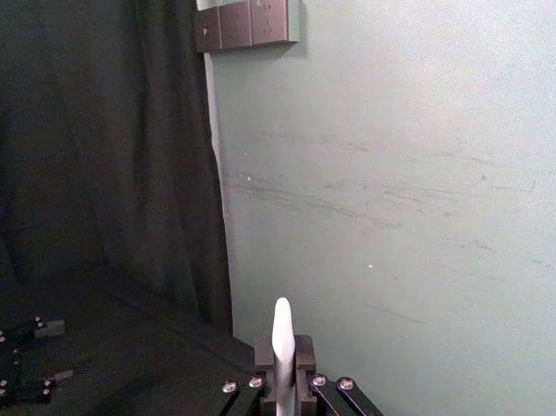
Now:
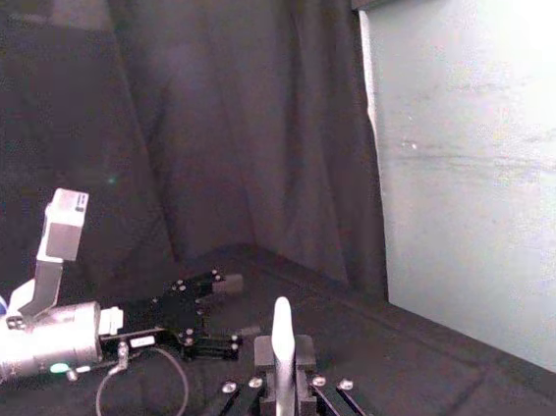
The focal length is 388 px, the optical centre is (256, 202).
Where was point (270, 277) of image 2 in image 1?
[115, 302]
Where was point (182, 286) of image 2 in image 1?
[1, 338]
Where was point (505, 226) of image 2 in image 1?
[312, 251]
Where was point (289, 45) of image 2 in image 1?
[137, 78]
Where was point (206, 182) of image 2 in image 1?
[51, 206]
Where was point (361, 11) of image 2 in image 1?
[206, 54]
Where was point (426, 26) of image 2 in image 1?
[257, 80]
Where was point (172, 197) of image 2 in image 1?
[12, 222]
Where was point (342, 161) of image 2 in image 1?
[188, 187]
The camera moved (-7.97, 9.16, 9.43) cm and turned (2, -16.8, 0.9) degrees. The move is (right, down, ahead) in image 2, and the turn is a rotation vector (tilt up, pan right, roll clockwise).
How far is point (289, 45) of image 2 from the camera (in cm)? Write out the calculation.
Match in image 1: (137, 78)
Lens distortion: small
With the camera's turn undone = (137, 78) rotated by (-2, 16.8, -0.9) degrees = (253, 99)
Parallax in y = 99 - 45 = 54 px
Pixels from centre = 99 - 202 = -103 px
Depth = (focal length × move down - pixels from centre × move ahead) / parallax = (388 × 9.16 - (-103) × 9.43) / 54 = (3554.08 - (-971.29)) / 54 = 4525.37 / 54 = 83.8 cm
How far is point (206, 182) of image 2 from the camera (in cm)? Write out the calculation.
Match in image 1: (51, 206)
Lens distortion: small
With the camera's turn undone = (51, 206) rotated by (-2, 16.8, -0.9) degrees = (180, 221)
Parallax in y = 221 - 182 = 39 px
Pixels from centre = 221 - 202 = 19 px
Depth = (focal length × move down - pixels from centre × move ahead) / parallax = (388 × 9.16 - 19 × 9.43) / 39 = (3554.08 - 179.17) / 39 = 3374.91 / 39 = 86.5 cm
